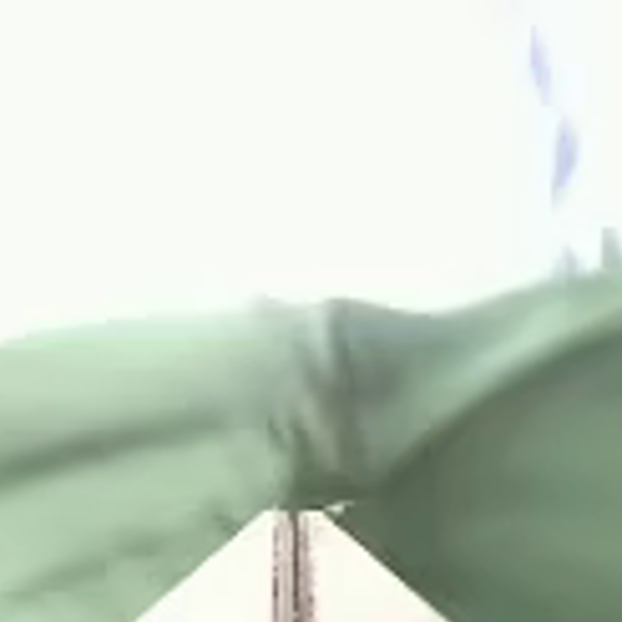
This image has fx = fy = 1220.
- From the camera's point of view, is the spot at (270, 235) or the spot at (558, 169) farther away?
= spot at (558, 169)
